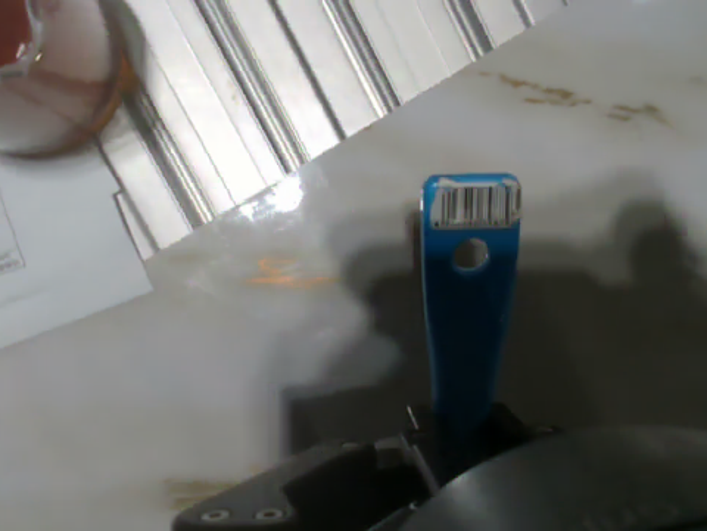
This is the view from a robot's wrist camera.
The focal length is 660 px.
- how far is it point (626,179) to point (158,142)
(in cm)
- That's roughly 19.4 centimetres.
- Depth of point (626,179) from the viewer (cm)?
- It's about 28.0 centimetres away.
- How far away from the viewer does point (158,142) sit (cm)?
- The camera is 26.9 centimetres from point (158,142).
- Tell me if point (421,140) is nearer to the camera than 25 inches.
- yes
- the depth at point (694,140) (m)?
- Maybe 0.281 metres.
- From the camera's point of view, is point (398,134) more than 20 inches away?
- no
